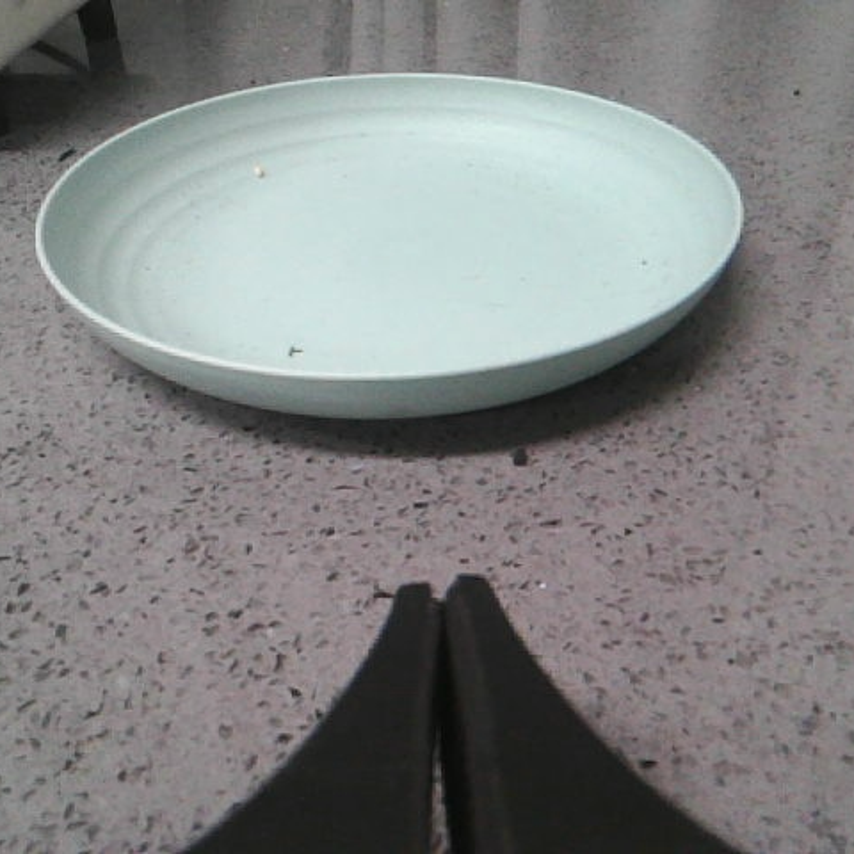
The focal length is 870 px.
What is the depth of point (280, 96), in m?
0.33
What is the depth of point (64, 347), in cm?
24.2
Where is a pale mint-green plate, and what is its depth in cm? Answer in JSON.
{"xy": [385, 233], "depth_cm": 28.6}
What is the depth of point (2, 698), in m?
0.15
